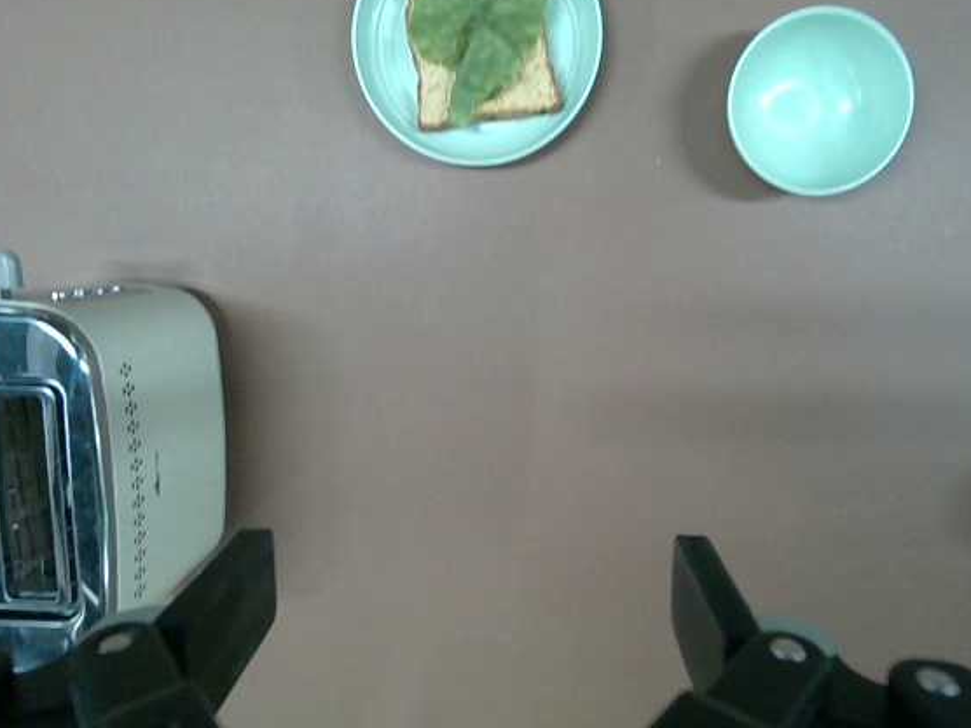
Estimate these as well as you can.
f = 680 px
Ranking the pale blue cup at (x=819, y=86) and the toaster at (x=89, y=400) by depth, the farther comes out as the pale blue cup.
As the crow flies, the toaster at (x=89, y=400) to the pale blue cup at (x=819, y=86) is 56.7 cm.
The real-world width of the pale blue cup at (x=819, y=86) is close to 13.2 cm.
